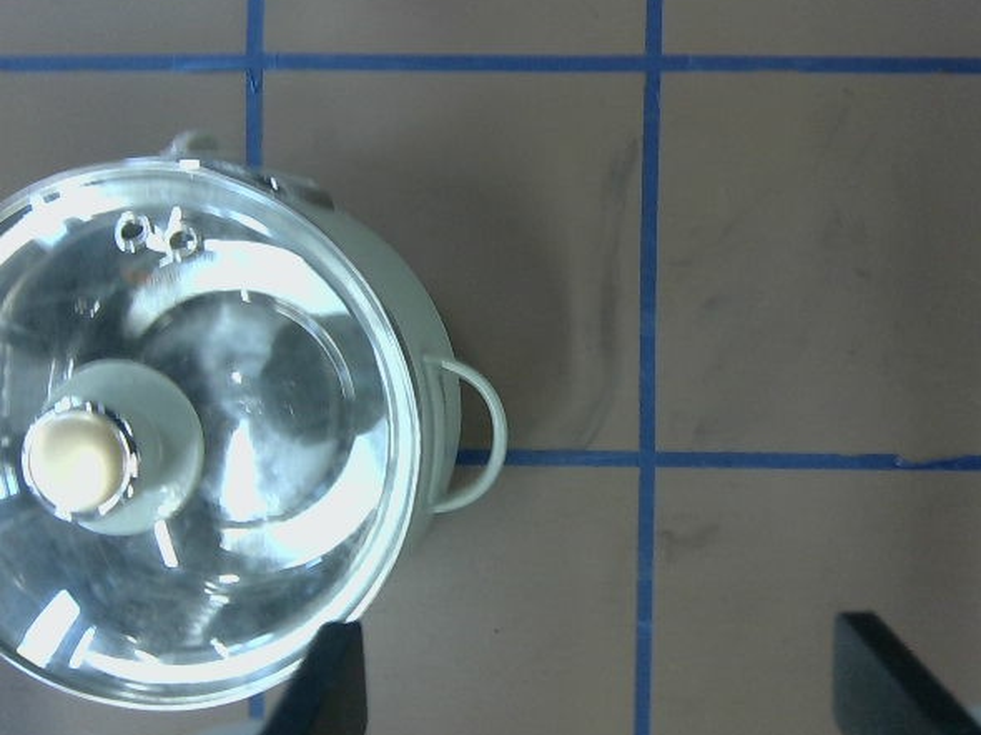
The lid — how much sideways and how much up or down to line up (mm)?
left: 159 mm; up: 21 mm

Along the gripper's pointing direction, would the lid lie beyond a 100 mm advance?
yes

